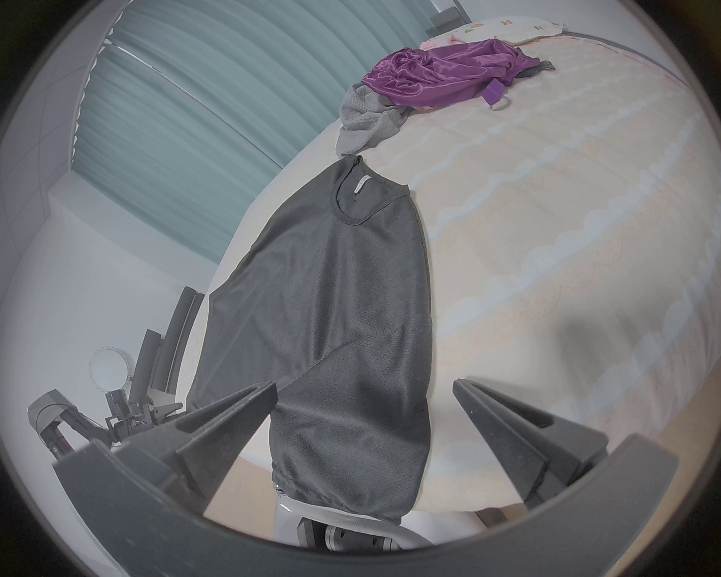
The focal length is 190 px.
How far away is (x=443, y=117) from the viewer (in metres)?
0.225

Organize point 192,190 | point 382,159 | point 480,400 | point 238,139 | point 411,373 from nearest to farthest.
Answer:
point 480,400, point 411,373, point 382,159, point 238,139, point 192,190

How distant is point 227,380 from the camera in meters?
0.252

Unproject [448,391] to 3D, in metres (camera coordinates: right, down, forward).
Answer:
(0.050, 0.059, 0.095)

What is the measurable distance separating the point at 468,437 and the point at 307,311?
172 mm

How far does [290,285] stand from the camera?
0.811 ft

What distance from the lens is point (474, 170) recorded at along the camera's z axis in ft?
0.489

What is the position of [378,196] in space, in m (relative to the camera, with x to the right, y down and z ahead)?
(0.022, -0.105, 0.213)

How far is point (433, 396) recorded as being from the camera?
0.099 meters

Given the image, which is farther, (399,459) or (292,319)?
(292,319)

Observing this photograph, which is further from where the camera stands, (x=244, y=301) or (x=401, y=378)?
(x=244, y=301)

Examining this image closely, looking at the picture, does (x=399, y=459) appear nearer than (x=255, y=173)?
Yes

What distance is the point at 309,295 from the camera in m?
0.208

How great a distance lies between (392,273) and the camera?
15.3cm

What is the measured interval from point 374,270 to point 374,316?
4.3 cm

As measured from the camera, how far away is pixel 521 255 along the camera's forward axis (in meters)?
0.099

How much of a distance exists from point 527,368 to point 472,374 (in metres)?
0.030

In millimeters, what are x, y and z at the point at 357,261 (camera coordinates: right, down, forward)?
(-2, -25, 184)

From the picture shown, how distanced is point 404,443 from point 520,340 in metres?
0.083

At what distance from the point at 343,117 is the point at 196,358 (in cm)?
76.2

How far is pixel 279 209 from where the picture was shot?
388 millimetres

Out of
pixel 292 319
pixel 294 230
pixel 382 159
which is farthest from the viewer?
pixel 294 230

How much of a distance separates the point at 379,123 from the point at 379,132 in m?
0.017
